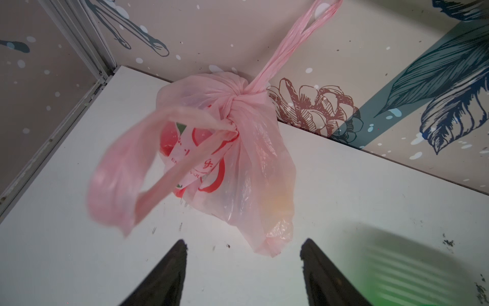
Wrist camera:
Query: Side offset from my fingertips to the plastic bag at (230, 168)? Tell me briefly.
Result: 13 mm to the left, roughly.
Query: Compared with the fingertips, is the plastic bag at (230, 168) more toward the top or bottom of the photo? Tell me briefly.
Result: The plastic bag at (230, 168) is nearer the top of the photo than the fingertips.
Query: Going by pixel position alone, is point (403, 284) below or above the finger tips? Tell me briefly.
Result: Point (403, 284) appears below the finger tips in the frame.
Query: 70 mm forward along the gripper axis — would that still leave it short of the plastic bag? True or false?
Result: true
